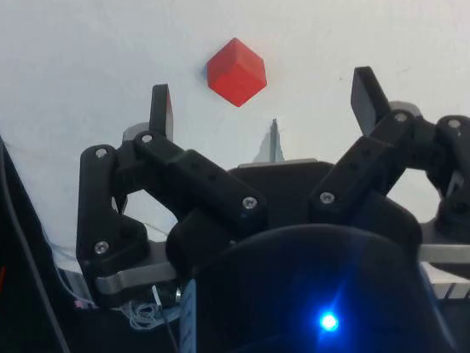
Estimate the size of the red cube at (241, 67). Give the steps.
Actual size ≈ 6.7 cm
Opposite edges: (216, 92), (256, 55)
Apparent size = √((256 − 216)² + (92 − 55)²) = 54 px
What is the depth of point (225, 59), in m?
0.600
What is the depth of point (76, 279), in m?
1.009
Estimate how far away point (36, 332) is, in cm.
108.8
